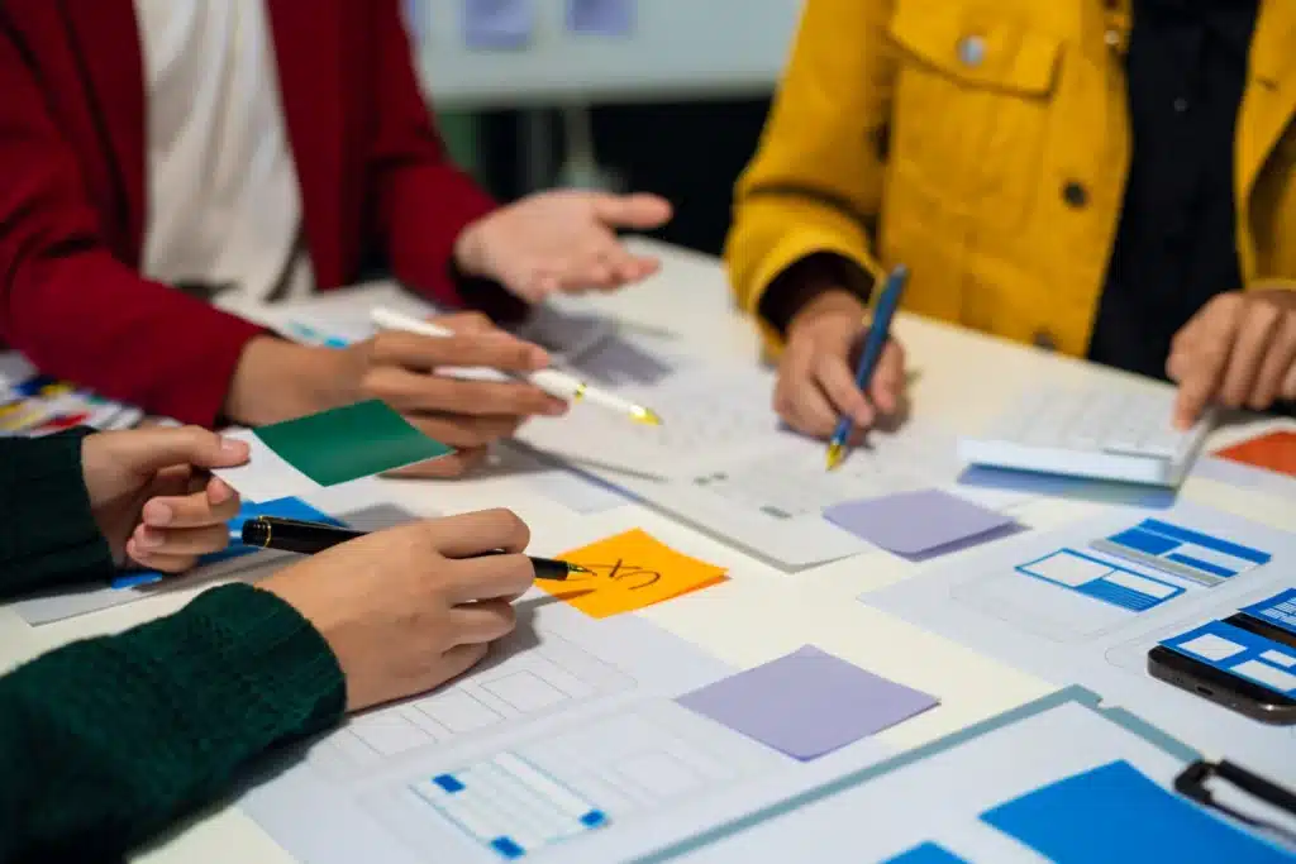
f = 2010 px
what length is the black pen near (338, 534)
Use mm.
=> Somewhere around 146 mm.
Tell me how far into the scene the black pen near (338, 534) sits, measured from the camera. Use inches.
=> Somewhere near 33.3 in.
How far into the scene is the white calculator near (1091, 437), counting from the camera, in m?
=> The white calculator near (1091, 437) sits about 1.014 m away.
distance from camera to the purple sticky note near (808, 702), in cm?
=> 77.1 cm from the camera.
